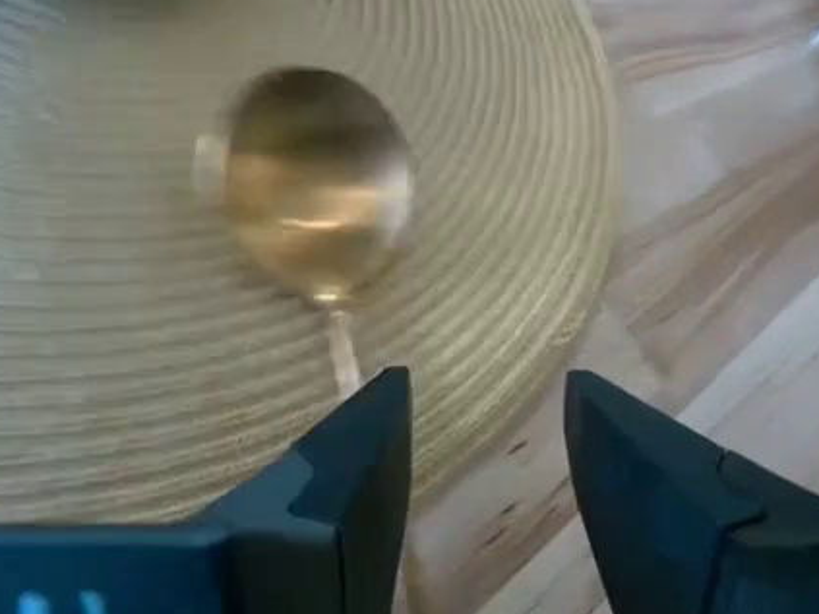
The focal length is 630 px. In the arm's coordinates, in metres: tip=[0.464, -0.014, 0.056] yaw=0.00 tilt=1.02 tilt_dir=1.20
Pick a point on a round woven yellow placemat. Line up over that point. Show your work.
Round woven yellow placemat: pixel (74, 370)
Where the gripper would land: (395, 463)
Error right in the image ≈ -0.066 m
Error up in the image ≈ 0.009 m
Image right, in the arm's axes = (cos(yaw), sin(yaw)) = (cos(0.00), sin(0.00)) = (1.000, 0.000)
Image up, in the arm's axes = (-sin(yaw), cos(yaw)) = (0.000, 1.000)
Move = error right * image right + error up * image up = -0.066 * (1.000, 0.000) + 0.009 * (0.000, 1.000) = (-0.066, 0.009) m
Goal = tip + move = (0.464, -0.014) + (-0.066, 0.009) = (0.398, -0.005) m
Distance to move = sqrt((-0.066)^2 + 0.009^2) = 0.067 m
Lined up before the move (within 0.02 m)? 0.067 >= 0.02, so no
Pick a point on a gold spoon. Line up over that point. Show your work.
Gold spoon: pixel (306, 157)
Where the gripper would land: (395, 463)
Error right in the image ≈ -0.032 m
Error up in the image ≈ 0.071 m
Image right, in the arm's axes = (cos(yaw), sin(yaw)) = (cos(0.00), sin(0.00)) = (1.000, 0.000)
Image up, in the arm's axes = (-sin(yaw), cos(yaw)) = (0.000, 1.000)
Move = error right * image right + error up * image up = -0.032 * (1.000, 0.000) + 0.071 * (0.000, 1.000) = (-0.032, 0.071) m
Goal = tip + move = (0.464, -0.014) + (-0.032, 0.071) = (0.432, 0.057) m
Distance to move = sqrt((-0.032)^2 + 0.071^2) = 0.078 m
Lined up before the move (within 0.02 m)? 0.078 >= 0.02, so no
